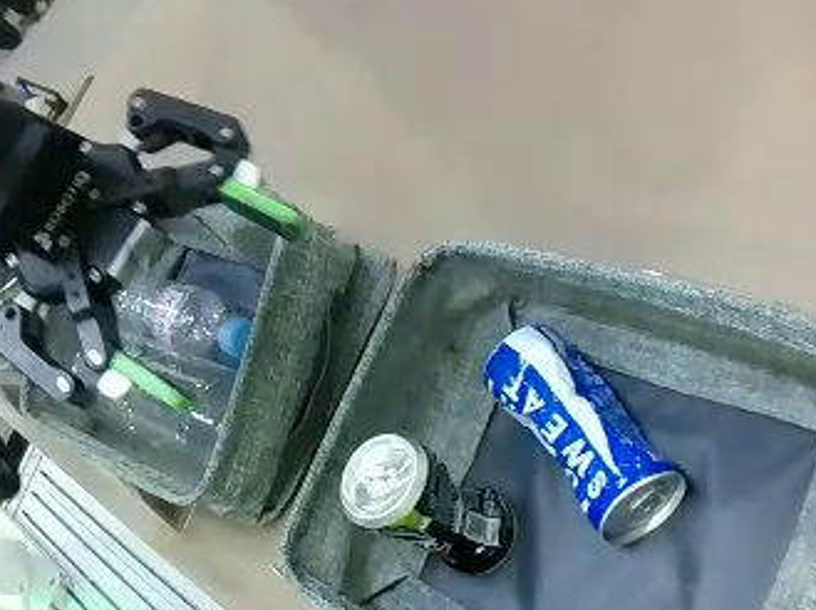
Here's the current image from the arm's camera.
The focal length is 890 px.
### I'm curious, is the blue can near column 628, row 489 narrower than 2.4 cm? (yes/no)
No.

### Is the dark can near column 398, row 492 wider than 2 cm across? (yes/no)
Yes.

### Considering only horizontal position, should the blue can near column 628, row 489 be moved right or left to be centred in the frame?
Left.

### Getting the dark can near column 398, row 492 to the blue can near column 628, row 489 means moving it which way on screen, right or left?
Right.

